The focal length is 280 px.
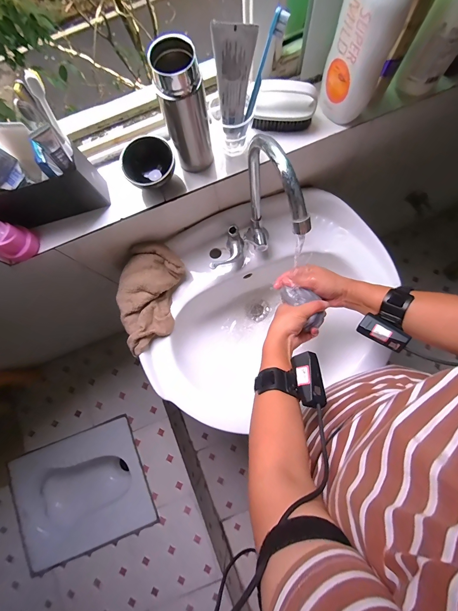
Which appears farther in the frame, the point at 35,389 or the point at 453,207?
the point at 453,207

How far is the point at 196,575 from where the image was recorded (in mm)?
1005

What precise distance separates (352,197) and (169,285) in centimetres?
128.8

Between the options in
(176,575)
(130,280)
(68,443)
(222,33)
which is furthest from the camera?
(68,443)

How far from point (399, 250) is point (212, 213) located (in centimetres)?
122.8

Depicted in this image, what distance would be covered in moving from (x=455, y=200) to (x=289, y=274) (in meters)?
1.45

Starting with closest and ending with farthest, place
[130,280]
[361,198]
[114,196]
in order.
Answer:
[114,196]
[130,280]
[361,198]

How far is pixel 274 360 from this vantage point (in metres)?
0.41

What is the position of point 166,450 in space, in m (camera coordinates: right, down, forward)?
(-0.247, 0.574, 1.105)

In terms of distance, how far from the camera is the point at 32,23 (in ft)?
4.95

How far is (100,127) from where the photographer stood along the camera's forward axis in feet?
1.66

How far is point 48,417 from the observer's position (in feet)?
3.82

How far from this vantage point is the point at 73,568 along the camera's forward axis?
3.383 ft

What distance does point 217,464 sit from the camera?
127.8 cm

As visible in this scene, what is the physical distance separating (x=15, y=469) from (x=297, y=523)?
4.546ft

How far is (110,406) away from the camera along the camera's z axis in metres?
1.15

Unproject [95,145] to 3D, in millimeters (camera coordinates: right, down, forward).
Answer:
(-237, -284, 496)

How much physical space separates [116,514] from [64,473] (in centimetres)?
28.1

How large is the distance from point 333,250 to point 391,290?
18.6 cm

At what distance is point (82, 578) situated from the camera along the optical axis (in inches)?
40.56

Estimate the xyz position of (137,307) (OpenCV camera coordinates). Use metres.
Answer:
(-0.185, 0.004, 0.566)

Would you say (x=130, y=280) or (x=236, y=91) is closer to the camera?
(x=236, y=91)

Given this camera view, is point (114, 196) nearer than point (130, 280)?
Yes
